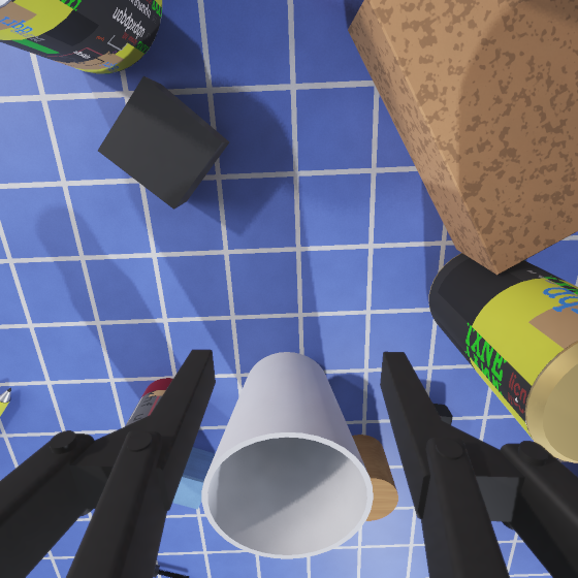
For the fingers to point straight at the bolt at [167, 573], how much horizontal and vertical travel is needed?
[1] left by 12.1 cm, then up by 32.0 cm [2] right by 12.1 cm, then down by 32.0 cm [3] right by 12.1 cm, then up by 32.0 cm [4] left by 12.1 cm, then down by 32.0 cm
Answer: 4
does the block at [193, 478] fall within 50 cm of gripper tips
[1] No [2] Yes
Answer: 2
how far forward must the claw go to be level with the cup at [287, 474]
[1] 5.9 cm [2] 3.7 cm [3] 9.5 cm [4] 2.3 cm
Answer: 3
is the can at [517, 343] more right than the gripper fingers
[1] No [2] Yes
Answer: 2
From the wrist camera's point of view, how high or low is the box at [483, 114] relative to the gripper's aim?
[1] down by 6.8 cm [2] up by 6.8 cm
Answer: 2
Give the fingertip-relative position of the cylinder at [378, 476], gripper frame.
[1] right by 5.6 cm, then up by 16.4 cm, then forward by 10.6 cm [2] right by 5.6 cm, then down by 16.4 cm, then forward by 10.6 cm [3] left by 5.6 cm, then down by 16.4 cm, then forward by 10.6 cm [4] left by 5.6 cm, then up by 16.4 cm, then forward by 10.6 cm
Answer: 2
